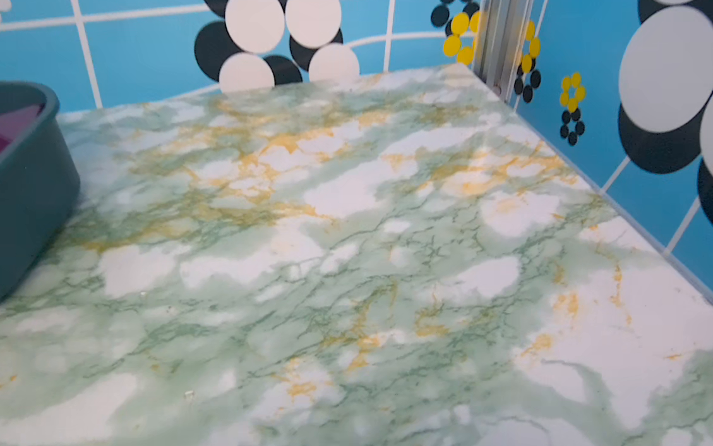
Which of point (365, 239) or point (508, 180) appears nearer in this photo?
point (365, 239)

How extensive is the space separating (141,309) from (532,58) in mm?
436

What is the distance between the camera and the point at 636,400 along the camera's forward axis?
0.19 metres

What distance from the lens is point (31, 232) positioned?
236 millimetres

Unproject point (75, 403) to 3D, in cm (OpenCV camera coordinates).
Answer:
(-13.0, 7.8, 18.6)

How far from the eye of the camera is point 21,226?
0.750 feet

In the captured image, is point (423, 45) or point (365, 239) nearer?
point (365, 239)

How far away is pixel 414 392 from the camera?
194mm

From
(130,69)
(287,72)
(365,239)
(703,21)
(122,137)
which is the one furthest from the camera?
(287,72)

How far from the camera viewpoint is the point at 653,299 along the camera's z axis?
238mm

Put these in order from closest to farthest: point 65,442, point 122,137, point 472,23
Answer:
point 65,442
point 122,137
point 472,23

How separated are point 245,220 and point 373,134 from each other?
142 millimetres

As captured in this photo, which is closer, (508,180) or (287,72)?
(508,180)

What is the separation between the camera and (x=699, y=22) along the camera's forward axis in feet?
0.98

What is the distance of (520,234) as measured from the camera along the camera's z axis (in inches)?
10.92

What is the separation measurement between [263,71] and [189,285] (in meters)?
0.28

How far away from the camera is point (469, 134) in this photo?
1.214ft

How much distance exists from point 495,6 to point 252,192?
33.2 cm

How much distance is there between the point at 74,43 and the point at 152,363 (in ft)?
1.06

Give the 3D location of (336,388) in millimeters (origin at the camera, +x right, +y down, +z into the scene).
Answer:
(-9, 73, 195)

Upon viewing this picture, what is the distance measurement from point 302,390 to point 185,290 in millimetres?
92

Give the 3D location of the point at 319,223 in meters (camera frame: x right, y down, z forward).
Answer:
(-0.024, 0.001, 0.284)

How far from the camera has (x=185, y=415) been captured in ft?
0.60
